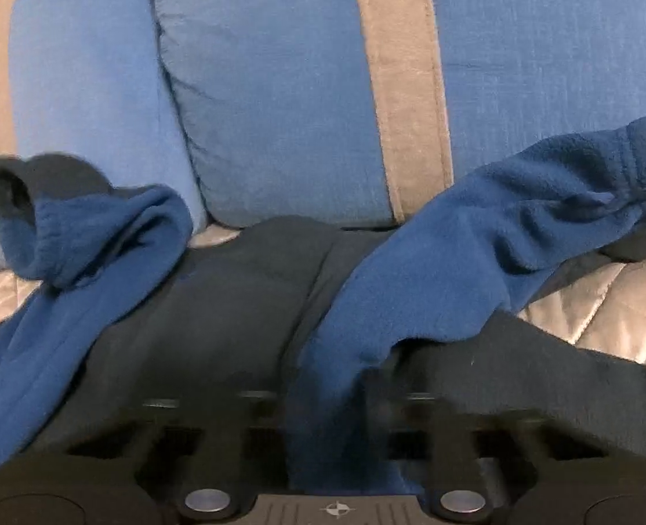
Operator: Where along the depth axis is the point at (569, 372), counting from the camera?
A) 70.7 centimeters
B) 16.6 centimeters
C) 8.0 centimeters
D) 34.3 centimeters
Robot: B)
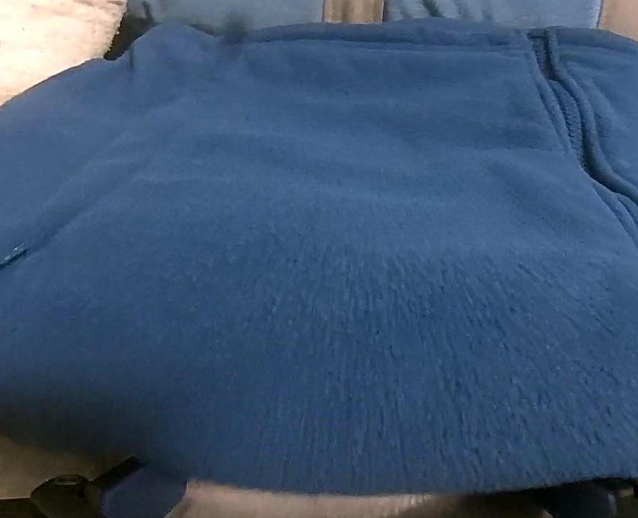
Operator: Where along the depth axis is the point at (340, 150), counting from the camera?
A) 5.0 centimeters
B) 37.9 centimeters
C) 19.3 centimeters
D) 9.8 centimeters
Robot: C)
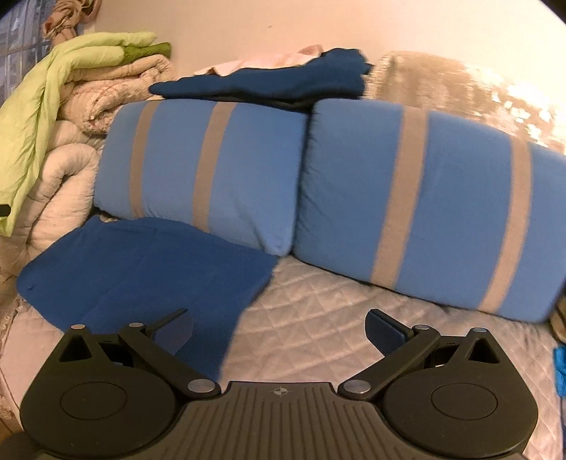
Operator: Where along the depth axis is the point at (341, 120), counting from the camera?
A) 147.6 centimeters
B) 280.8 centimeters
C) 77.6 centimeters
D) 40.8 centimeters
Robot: D)
